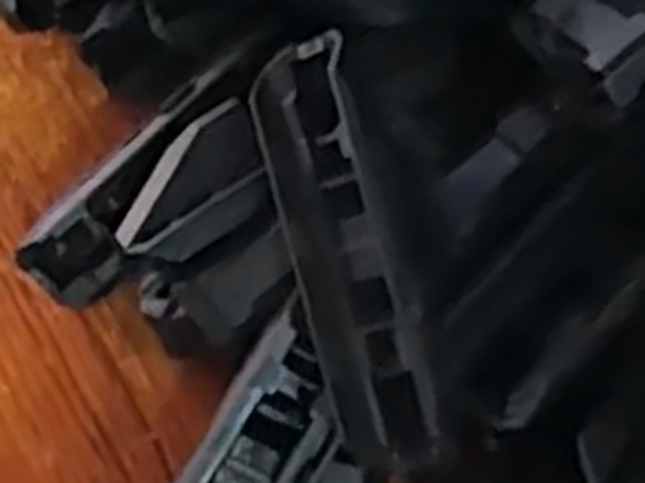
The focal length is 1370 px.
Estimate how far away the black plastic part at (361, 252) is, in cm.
23.5
